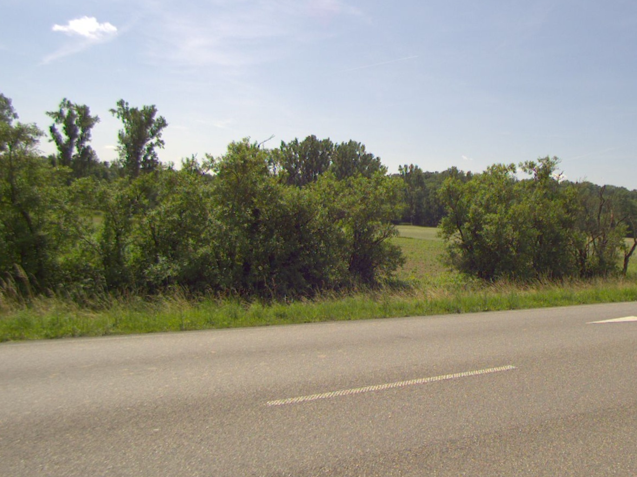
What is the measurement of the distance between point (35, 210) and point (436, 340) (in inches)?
496

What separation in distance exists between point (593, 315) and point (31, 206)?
1452 cm

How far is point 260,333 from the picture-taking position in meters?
8.07

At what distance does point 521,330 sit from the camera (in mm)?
8545

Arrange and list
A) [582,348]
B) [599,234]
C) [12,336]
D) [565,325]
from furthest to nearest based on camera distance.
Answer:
[599,234] > [565,325] > [12,336] > [582,348]

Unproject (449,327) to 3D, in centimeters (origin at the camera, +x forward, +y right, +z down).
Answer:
(876, 221, 143)

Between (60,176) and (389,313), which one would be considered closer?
(389,313)

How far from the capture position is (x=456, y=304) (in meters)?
11.6

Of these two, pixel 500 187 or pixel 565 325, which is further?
pixel 500 187

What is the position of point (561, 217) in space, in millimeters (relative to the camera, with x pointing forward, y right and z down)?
(24471, 11628, -982)

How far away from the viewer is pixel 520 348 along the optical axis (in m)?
7.06

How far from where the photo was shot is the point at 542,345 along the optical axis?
7.29 m

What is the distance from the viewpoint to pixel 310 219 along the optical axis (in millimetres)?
17549

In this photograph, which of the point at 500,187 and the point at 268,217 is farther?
the point at 500,187

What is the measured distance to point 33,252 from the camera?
15007 millimetres

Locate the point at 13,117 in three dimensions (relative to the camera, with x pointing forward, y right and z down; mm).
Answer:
(14578, -7784, -2975)

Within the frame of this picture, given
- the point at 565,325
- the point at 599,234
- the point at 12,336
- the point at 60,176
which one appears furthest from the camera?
the point at 599,234

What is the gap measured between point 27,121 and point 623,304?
51.0 feet

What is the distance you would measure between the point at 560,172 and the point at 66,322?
2569 cm

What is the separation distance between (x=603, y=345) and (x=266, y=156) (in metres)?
12.6

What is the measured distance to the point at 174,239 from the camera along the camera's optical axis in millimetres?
17793

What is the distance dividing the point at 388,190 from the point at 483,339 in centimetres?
1186

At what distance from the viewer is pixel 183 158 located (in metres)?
18.2
